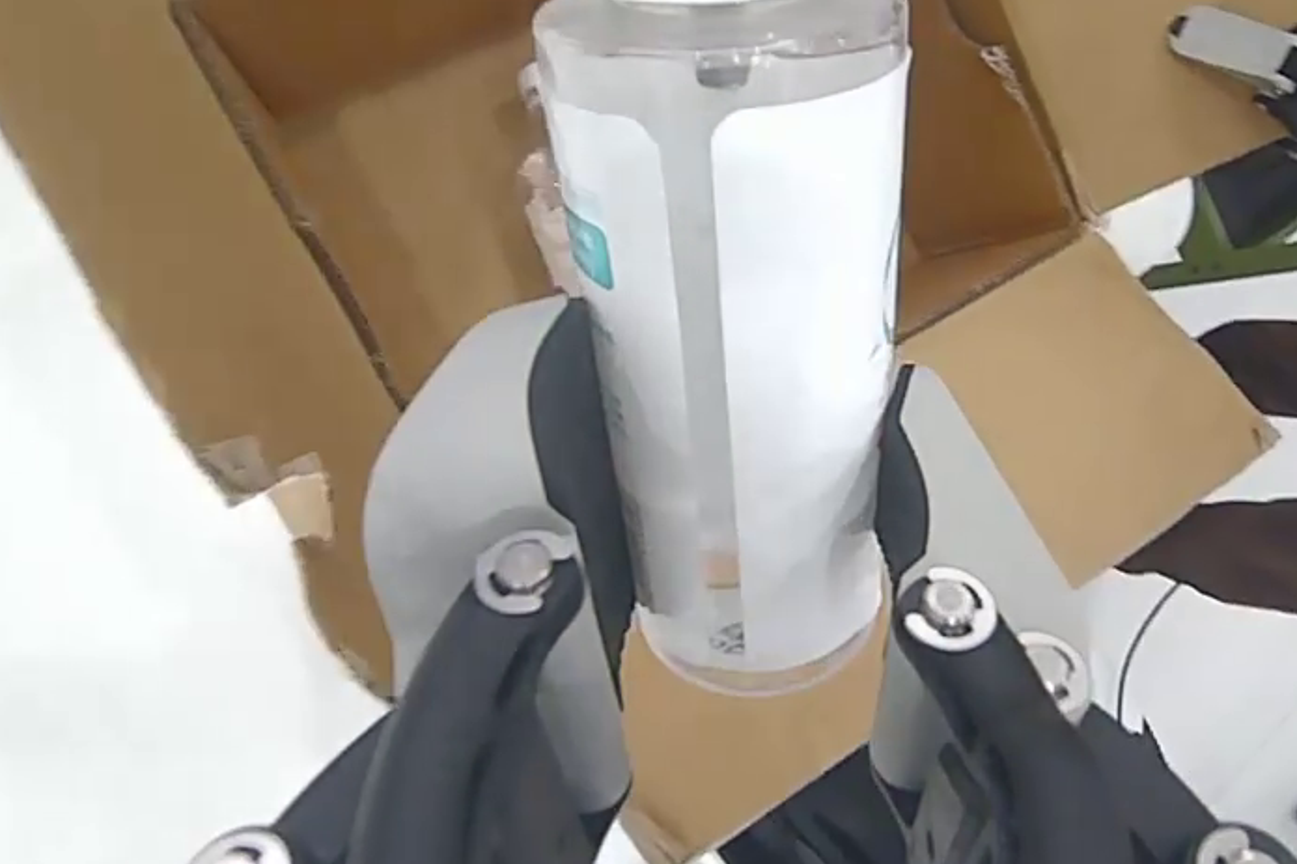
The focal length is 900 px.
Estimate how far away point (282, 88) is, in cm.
38.6
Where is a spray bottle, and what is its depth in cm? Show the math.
Pixel: (730, 219)
Endpoints: (532, 33), (911, 51)
Size in the image = √((911 − 532)² + (51 − 33)²) = 379 px
Real size ≈ 3.9 cm
Distance = focal length × real size ÷ size in the image = 900 × 3.9 ÷ 379 = 9.3 cm
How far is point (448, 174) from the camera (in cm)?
46.5
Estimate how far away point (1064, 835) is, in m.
0.067
